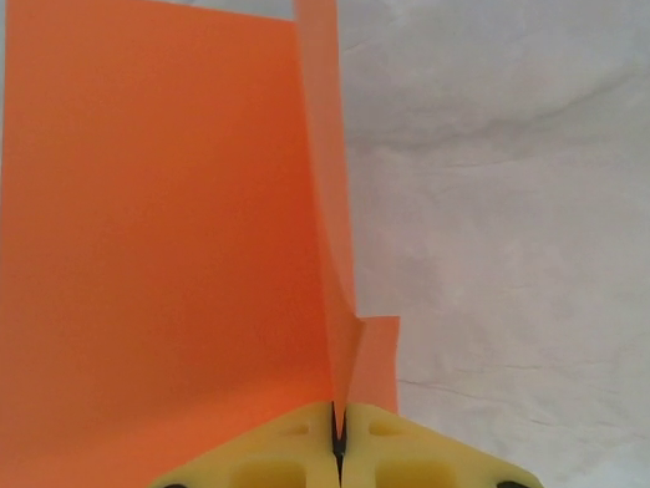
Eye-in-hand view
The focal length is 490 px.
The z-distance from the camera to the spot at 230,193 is 0.224m.
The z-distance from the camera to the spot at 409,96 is 0.224m.
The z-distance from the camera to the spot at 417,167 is 0.221m.
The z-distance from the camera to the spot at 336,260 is 0.224m.
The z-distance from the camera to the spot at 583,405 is 0.202m.
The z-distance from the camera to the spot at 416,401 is 0.213m.
